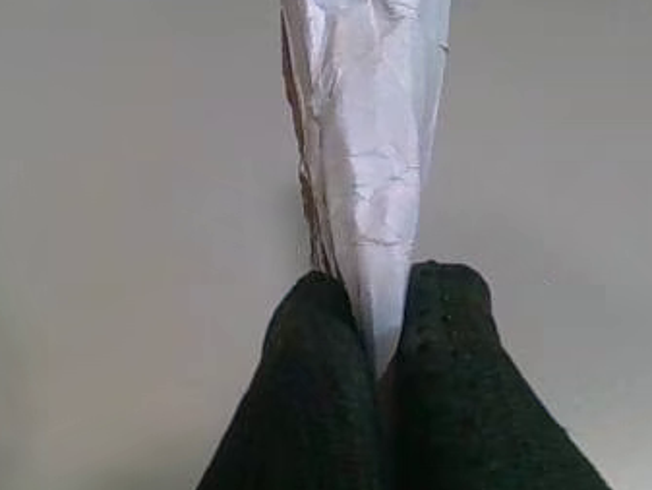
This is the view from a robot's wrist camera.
distance from the surface at (304,2) to the scrap at (362,39) (cm)? Leave out the unit. 0.9
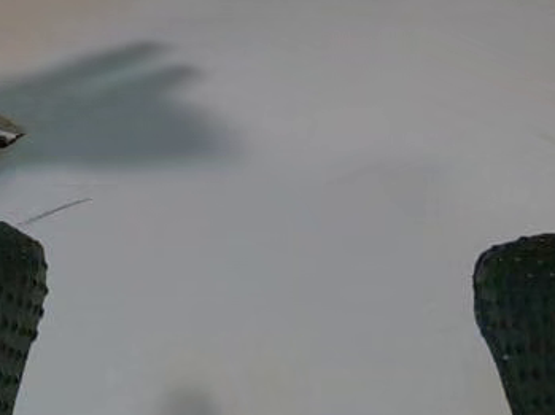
distance from the surface at (123,259) to the surface at (137,344) (cm)? Leave out the unit. 3.7
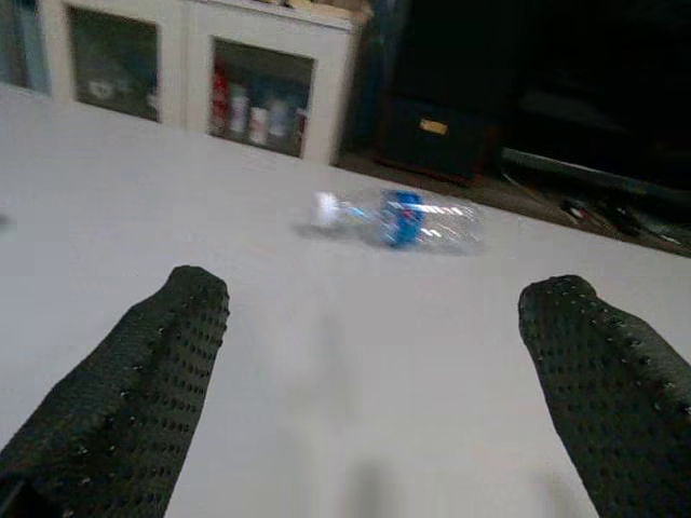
distance from the surface at (247,23) to the surface at (624,460) (cm)? Leave out the unit. 102.1
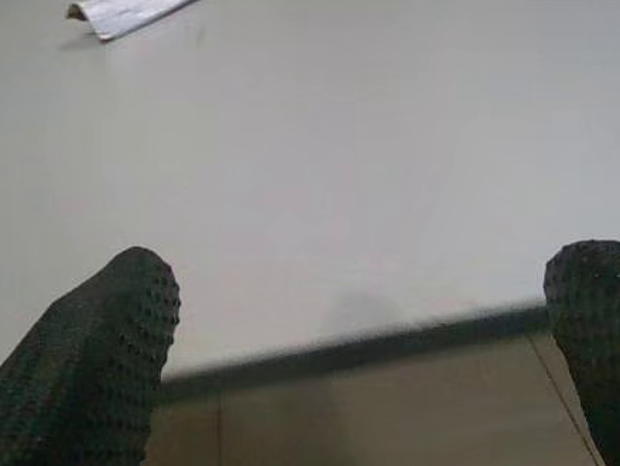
distance from the paper scrap at (134,6) to the surface at (225,260) (cm)? Leave out the unit. 30.0
